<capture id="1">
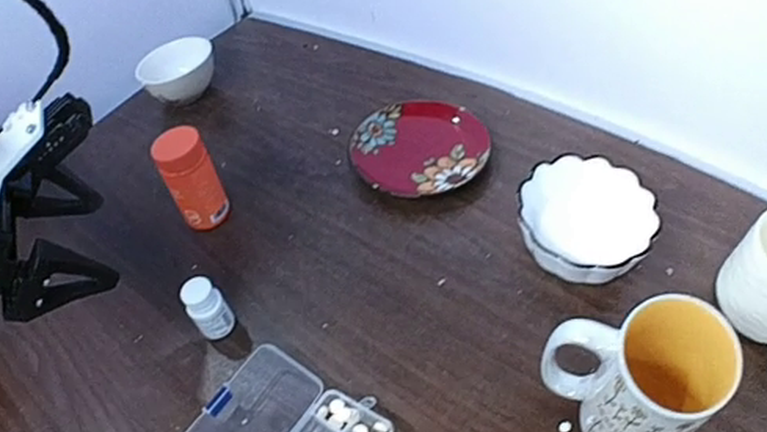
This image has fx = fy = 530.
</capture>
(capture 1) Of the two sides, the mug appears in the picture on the right.
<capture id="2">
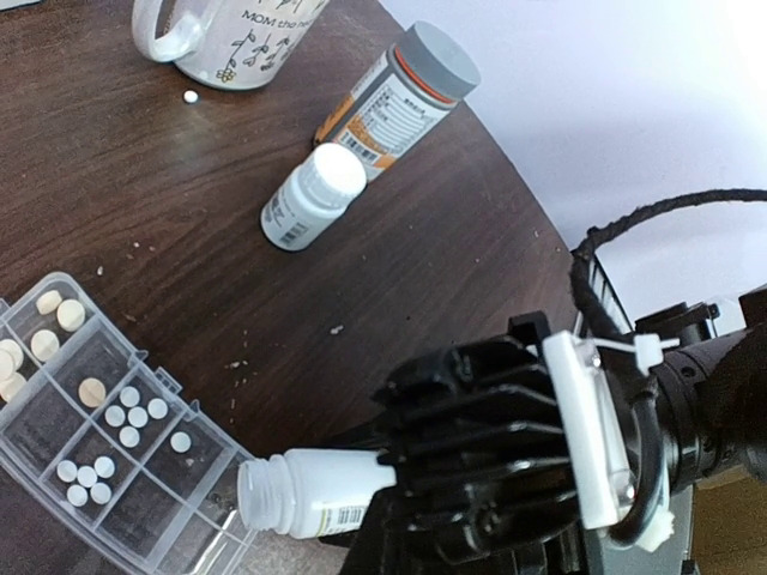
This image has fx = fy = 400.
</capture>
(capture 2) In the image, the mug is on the left.
